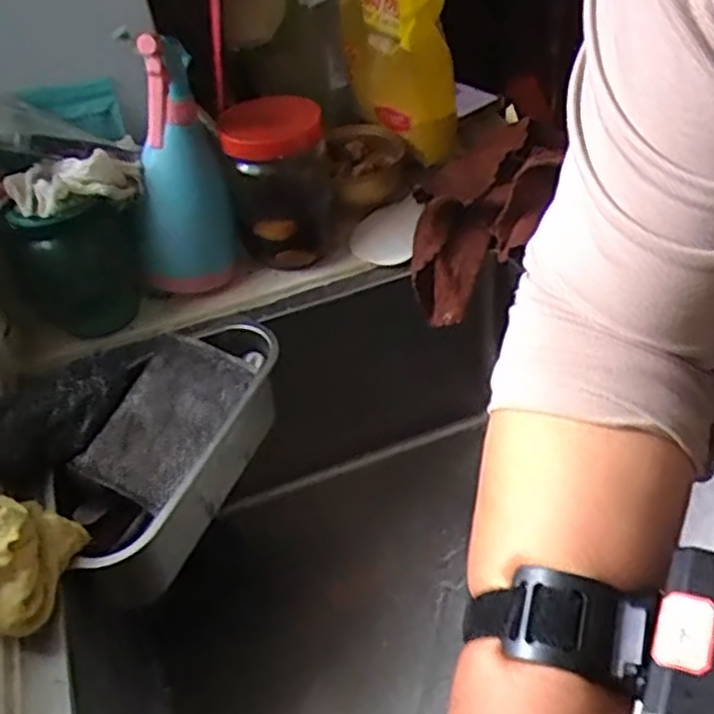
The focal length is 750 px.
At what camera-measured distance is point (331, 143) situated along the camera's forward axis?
27.24 inches

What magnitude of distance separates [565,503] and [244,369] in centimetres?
31.9

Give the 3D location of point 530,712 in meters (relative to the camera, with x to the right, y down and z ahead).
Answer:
(0.064, 0.130, 0.274)

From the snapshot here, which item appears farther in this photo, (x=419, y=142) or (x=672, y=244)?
(x=419, y=142)

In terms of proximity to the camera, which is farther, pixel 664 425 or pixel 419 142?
pixel 419 142

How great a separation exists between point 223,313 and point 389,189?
20.2 centimetres

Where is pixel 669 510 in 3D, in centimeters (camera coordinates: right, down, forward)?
(13.3, 6.5, 31.8)

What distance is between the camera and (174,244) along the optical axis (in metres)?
0.600

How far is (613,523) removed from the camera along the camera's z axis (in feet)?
0.986

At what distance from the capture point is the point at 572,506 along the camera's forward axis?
30.2cm

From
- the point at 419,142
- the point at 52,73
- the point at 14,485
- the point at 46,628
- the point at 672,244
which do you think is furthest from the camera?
the point at 419,142

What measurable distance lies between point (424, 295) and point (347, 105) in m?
0.340

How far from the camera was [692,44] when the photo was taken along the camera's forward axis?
0.741ft

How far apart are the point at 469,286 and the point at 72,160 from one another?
321 millimetres

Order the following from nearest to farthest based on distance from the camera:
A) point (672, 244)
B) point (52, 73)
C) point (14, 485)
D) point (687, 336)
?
1. point (672, 244)
2. point (687, 336)
3. point (14, 485)
4. point (52, 73)

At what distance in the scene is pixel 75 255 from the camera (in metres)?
0.551

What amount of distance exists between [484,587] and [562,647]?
0.144 ft

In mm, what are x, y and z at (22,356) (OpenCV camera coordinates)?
(-256, 0, 572)

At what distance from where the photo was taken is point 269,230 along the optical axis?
61.2 cm

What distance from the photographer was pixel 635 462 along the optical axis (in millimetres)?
307

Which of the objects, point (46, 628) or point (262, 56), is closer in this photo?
point (46, 628)

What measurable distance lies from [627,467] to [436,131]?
0.474m

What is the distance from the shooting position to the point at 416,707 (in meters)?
0.573
